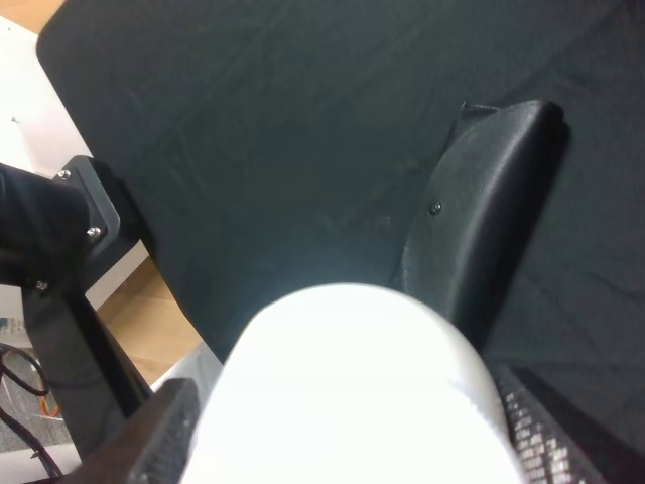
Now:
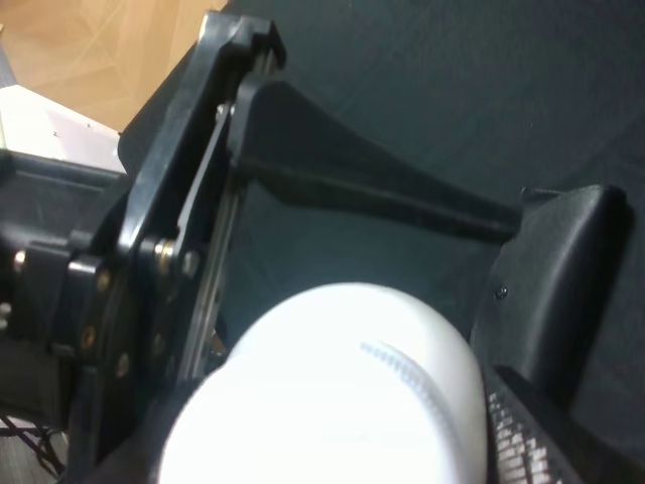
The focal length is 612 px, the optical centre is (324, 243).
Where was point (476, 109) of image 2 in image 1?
[419, 18]
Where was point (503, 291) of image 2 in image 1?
[437, 207]
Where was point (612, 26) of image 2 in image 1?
out of view
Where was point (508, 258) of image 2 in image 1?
[444, 174]
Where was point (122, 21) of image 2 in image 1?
out of view
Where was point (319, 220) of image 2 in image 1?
[254, 132]
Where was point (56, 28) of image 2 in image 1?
out of view
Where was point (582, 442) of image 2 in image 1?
on the gripper
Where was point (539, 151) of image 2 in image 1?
[481, 65]
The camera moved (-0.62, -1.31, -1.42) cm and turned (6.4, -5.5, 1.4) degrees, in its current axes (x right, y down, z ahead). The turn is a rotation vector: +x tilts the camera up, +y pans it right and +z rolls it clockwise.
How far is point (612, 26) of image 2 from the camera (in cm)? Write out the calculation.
Same point in image 1: out of view, so can't triangulate
Estimated depth ≈ 45.2 cm
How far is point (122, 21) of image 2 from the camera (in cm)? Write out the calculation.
Same point in image 1: out of view, so can't triangulate
Estimated depth ≈ 124.2 cm
